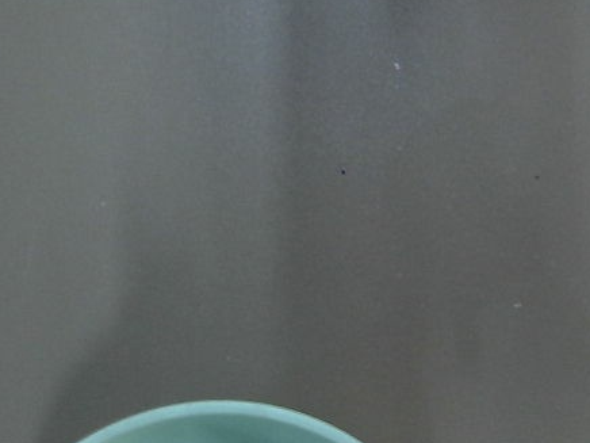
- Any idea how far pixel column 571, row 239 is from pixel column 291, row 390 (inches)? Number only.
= 4.4
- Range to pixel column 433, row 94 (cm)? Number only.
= 22.6
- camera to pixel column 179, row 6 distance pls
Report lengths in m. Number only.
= 0.237
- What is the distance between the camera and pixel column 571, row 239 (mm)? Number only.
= 217
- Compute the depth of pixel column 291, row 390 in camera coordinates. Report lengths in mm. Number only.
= 217
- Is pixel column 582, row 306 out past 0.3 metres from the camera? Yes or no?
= no
